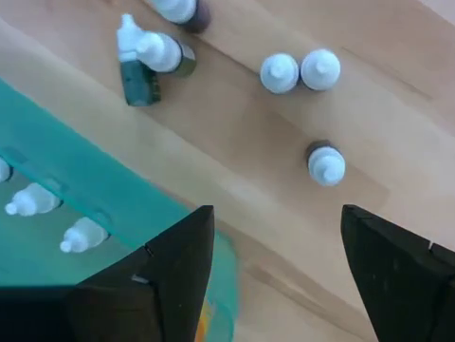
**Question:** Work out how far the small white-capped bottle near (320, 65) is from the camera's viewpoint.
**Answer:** 0.129 m

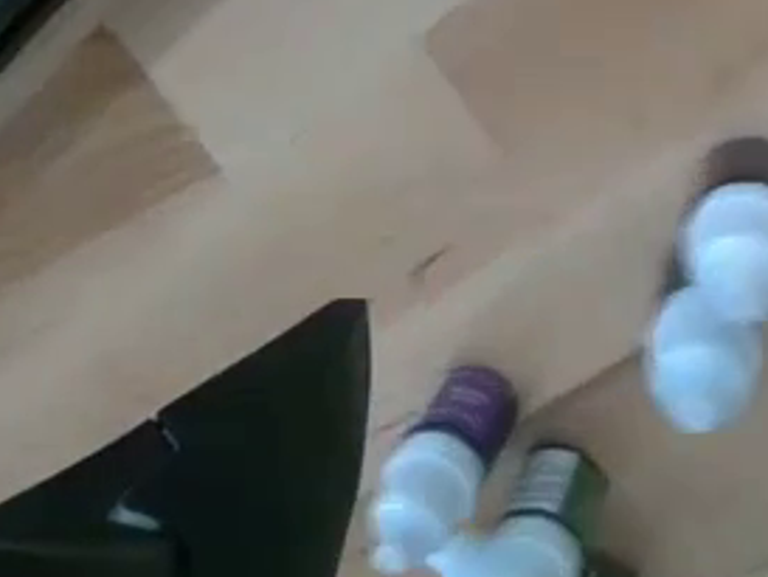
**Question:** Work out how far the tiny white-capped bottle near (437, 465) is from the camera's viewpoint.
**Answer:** 0.166 m

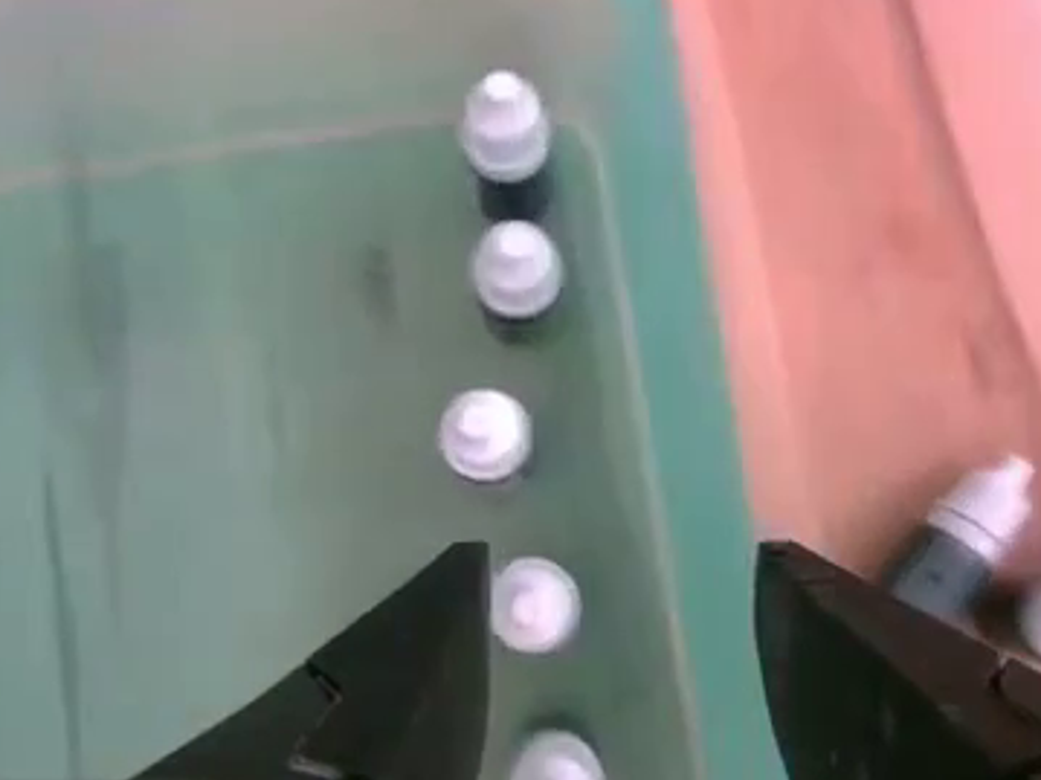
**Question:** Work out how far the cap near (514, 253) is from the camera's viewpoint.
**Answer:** 0.185 m

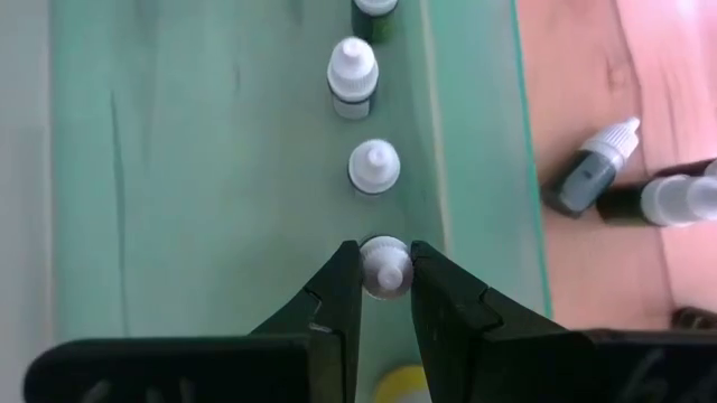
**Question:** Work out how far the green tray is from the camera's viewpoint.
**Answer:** 0.155 m

